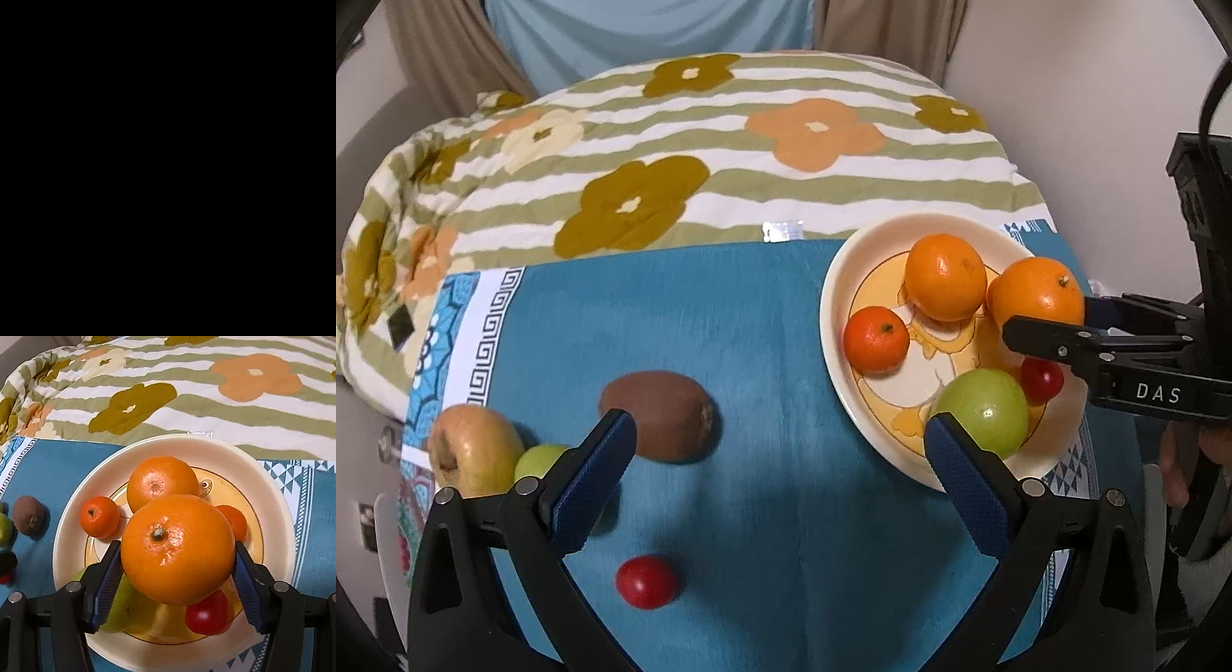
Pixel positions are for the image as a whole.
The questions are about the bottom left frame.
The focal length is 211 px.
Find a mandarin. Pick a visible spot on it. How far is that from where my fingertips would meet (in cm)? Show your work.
Where the fingertips would meet: pixel (177, 550), depth ≈ 12.9 cm
Mandarin: pixel (99, 516), depth ≈ 17.2 cm
Ahead = object depth - fingertip depth = 17.2 - 12.9 = 4.3 cm
Right of the fingertips ≈ -6.7 cm
Down from the fingertips ≈ -1.6 cm
Total distance = √(ahead² + right² + down²) = √(4.3² + (-6.7)² + (-1.6)²) = 8.1 cm
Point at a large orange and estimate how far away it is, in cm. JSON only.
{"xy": [177, 549], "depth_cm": 8.6}
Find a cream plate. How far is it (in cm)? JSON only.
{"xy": [72, 518], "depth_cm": 18.7}
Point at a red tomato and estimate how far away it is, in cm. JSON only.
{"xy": [205, 614], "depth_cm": 11.7}
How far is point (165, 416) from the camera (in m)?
0.526
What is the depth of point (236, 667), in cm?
11.5
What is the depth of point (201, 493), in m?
0.189
